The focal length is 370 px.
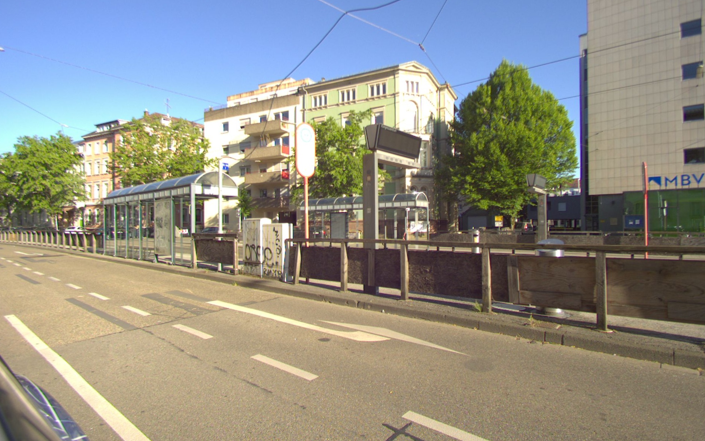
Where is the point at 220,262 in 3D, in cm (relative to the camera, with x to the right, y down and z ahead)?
(-364, 113, 1023)

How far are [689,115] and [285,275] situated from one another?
41.4 meters

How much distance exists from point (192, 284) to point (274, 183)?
107 feet

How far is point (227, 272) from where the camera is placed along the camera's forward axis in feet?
33.4

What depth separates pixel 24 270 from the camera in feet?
41.9

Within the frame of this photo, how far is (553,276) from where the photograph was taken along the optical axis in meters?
5.01

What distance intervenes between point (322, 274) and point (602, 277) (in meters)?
4.92

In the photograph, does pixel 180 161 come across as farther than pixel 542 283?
Yes

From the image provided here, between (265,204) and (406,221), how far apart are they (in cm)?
2412

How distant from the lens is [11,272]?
40.4 ft

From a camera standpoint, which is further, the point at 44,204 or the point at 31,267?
the point at 44,204

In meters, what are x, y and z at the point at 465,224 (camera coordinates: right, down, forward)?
(15.36, 0.61, 51.10)

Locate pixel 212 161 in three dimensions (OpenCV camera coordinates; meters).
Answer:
(-16.82, -6.85, 44.34)

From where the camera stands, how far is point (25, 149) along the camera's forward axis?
51.7m

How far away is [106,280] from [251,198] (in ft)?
112

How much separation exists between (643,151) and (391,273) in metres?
35.1

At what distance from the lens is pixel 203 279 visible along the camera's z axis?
985cm

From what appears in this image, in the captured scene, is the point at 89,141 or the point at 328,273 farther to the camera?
the point at 89,141

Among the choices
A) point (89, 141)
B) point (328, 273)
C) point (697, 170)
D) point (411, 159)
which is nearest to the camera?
point (328, 273)

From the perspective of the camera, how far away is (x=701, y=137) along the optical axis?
29448 millimetres

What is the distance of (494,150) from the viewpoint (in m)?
28.6

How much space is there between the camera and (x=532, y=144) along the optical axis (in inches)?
1091

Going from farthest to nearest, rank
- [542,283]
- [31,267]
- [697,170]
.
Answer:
[697,170], [31,267], [542,283]
